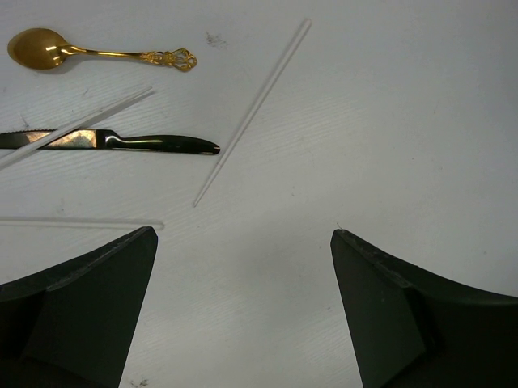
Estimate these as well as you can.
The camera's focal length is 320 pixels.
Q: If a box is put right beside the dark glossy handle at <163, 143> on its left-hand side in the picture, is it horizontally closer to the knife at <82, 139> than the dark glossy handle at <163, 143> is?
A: Yes
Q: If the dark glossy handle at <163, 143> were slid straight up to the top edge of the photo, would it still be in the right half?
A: No
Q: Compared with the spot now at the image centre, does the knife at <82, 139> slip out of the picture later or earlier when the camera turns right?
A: Earlier
